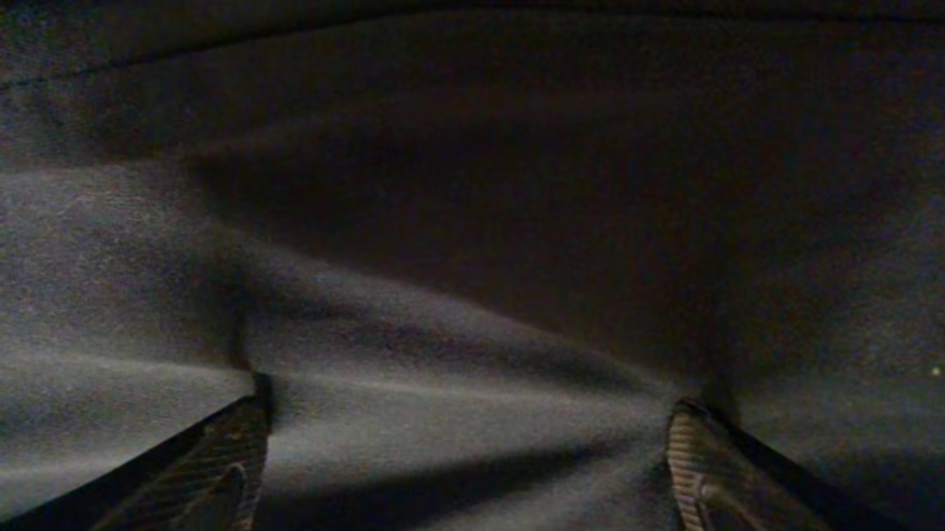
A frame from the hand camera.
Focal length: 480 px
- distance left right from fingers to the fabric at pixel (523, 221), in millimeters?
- 9 millimetres to the right
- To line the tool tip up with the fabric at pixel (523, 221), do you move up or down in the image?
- Up
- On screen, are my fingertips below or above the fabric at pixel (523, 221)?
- Below
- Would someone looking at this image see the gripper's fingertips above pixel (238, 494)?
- Yes
